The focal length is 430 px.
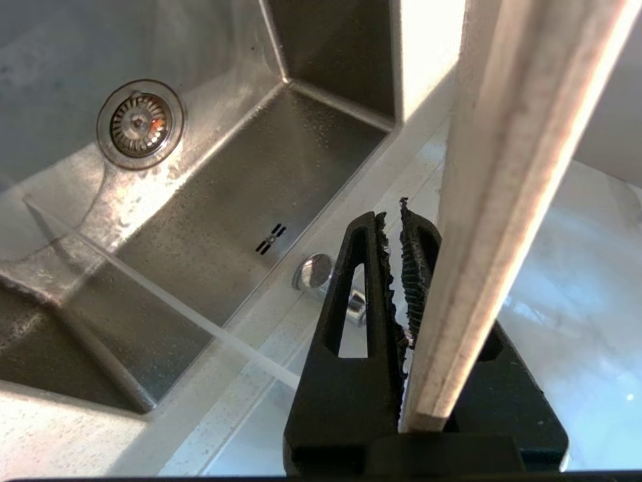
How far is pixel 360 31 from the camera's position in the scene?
536mm

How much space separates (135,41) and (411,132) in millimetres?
390

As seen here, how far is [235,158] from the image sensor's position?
0.647m

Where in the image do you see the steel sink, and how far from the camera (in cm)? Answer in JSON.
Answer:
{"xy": [224, 188], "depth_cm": 62.6}

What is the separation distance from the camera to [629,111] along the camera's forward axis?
1.887 ft

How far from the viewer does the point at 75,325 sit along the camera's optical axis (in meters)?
0.554

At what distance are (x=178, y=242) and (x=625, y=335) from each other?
615mm

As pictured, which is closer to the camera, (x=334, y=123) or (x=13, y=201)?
(x=13, y=201)

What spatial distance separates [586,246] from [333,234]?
38.0 centimetres

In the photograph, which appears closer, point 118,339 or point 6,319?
point 6,319

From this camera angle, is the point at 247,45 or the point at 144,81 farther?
the point at 247,45

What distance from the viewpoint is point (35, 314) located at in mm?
507

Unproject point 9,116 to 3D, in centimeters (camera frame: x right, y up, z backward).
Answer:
(-30.4, 12.2, -43.7)

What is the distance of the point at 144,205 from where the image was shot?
1.975 ft

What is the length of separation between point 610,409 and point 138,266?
632 millimetres

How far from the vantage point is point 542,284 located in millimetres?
596

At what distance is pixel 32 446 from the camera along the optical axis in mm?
359

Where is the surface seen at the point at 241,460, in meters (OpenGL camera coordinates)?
(-0.102, -0.279, -0.550)
